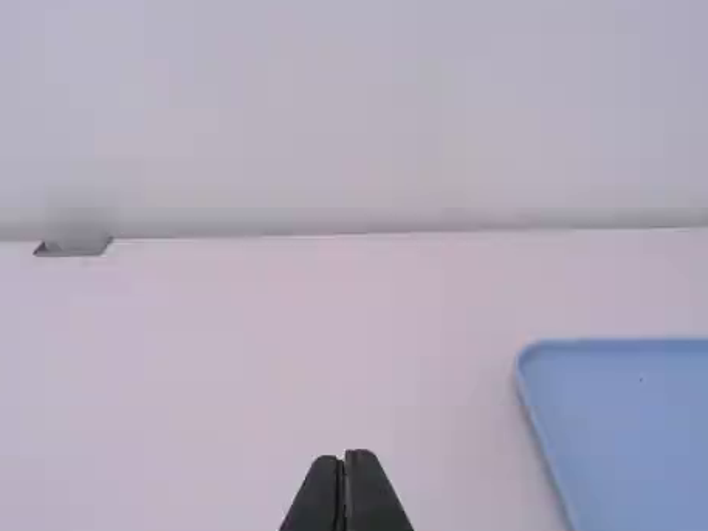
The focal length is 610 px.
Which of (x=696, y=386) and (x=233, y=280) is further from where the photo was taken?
(x=233, y=280)

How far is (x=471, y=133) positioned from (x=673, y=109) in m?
0.184

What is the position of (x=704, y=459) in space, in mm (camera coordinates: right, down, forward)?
(199, 110, 346)

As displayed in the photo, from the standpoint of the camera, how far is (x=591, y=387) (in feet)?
1.295

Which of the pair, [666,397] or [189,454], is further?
[666,397]

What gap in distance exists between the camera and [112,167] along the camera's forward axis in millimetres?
565

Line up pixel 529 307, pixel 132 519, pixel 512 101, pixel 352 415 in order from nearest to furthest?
1. pixel 132 519
2. pixel 352 415
3. pixel 529 307
4. pixel 512 101

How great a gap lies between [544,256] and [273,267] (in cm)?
24.0

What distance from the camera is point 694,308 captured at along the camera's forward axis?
1.547ft

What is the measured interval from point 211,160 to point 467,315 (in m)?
0.275

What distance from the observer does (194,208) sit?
0.587m

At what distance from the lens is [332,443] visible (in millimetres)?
357

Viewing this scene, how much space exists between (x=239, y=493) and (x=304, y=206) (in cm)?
31.9

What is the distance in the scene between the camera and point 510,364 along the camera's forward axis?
419 mm

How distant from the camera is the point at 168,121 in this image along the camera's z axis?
545mm

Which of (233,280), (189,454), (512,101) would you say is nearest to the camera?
(189,454)

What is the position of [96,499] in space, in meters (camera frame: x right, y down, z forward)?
(-0.138, 0.125, 0.322)

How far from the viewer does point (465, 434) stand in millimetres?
364

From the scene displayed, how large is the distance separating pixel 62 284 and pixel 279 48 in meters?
0.270

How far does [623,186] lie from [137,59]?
465 mm

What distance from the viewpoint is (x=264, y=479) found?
0.334 metres

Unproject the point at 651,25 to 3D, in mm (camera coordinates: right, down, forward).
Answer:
(252, -204, 514)
